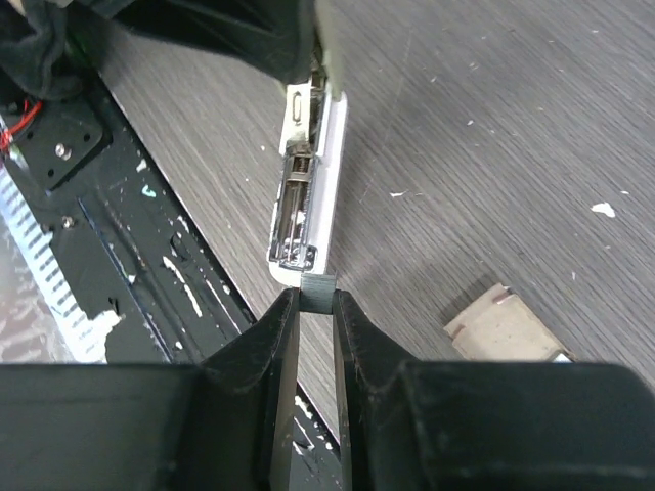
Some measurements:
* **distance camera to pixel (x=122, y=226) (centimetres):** 28.7
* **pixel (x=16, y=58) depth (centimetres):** 25.5
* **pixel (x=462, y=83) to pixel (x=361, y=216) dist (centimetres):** 9.6
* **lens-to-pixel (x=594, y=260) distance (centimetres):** 20.4
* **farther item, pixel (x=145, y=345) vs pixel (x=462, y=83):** pixel (x=145, y=345)
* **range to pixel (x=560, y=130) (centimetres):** 21.4
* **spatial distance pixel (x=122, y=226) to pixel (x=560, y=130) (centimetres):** 28.5
